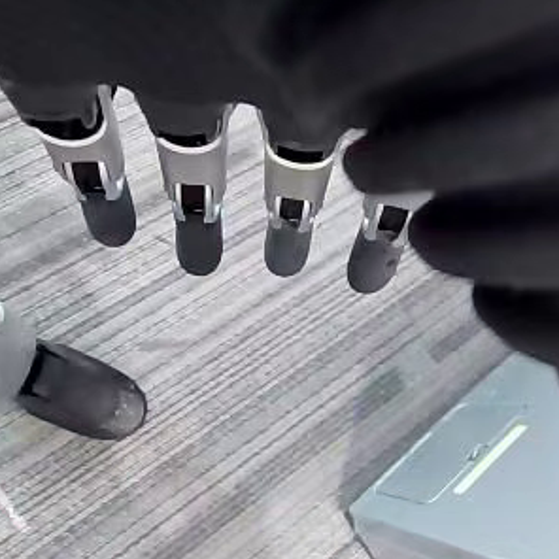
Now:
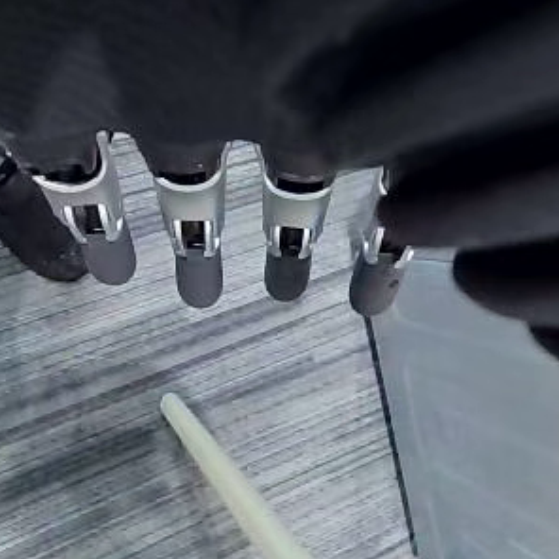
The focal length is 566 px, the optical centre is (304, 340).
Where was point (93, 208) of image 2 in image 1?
on the gripper
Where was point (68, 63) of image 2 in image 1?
on the gripper
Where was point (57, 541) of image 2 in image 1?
out of view
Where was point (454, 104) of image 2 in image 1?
on the gripper
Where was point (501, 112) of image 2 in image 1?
on the gripper
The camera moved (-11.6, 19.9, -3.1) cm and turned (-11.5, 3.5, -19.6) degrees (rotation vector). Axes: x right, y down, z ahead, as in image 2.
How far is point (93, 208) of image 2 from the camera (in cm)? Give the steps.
Same point in image 1: it moves with the camera, so can't triangulate
Depth ≈ 13.6 cm
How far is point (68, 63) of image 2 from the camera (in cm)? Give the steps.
Same point in image 1: it moves with the camera, so can't triangulate
Depth ≈ 6.3 cm
